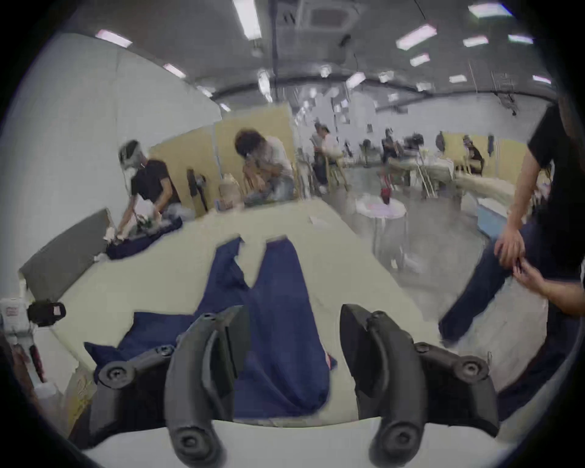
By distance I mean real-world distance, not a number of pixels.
The distance separating the spot at pixel 368,128 and the spot at pixel 169,261 is roughly 864.6 cm.
Out of the spot at pixel 380,296 and the spot at pixel 250,235, closest to the camera is the spot at pixel 380,296.
The depth at the spot at pixel 395,262 is 116.8 cm.
The camera's distance to the spot at pixel 171,259 comes out to 69.5 cm.
Measured from the camera, the spot at pixel 169,261 is 67.6 cm away.
